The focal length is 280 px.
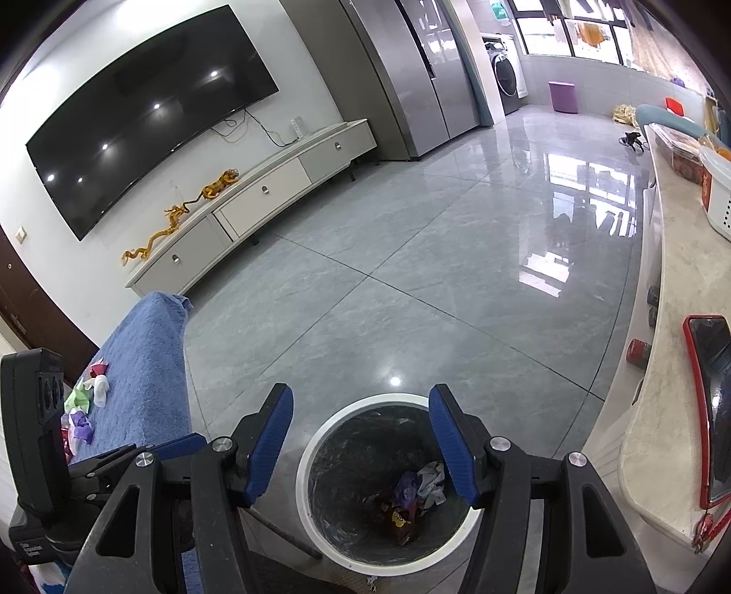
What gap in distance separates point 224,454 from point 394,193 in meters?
1.523

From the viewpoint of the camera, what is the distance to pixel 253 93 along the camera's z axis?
124.3cm

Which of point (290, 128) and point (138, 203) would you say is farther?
point (290, 128)

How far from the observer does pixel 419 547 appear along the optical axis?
0.283m

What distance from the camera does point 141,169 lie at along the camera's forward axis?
3.497ft

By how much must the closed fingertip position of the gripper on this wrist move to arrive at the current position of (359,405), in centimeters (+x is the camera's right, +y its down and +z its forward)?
(-0.4, 8.5, 25.3)

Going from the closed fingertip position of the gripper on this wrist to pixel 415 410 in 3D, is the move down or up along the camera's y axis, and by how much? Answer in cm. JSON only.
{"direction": "down", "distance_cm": 8.9}

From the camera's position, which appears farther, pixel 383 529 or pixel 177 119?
pixel 177 119

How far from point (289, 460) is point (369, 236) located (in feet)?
3.049

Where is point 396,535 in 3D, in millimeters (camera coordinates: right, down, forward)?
(58, 353, 355)

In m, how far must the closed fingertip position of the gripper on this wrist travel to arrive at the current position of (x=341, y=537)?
0.303

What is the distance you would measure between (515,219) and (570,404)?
74.5 centimetres

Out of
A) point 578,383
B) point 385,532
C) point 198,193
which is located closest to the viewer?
point 385,532

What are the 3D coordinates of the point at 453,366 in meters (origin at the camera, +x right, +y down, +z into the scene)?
(0.224, 0.116, 0.647)

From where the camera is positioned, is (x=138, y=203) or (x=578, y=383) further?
(x=138, y=203)

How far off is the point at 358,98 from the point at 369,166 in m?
0.543

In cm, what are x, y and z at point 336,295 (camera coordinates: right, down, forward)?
(-8.9, -8.1, 99.6)

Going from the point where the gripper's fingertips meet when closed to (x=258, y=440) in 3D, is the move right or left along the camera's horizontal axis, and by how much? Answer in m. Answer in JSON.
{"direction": "left", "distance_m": 0.035}

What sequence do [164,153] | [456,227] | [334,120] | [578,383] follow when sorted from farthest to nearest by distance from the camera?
[334,120], [164,153], [456,227], [578,383]

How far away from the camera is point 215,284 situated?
4.967 ft

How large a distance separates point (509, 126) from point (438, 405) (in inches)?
102.84

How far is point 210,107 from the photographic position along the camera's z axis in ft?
3.744

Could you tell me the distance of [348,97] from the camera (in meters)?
1.499

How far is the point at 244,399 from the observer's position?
0.831 metres

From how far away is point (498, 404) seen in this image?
54.3 cm

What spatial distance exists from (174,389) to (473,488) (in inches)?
14.92

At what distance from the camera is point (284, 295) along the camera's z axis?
1.124m
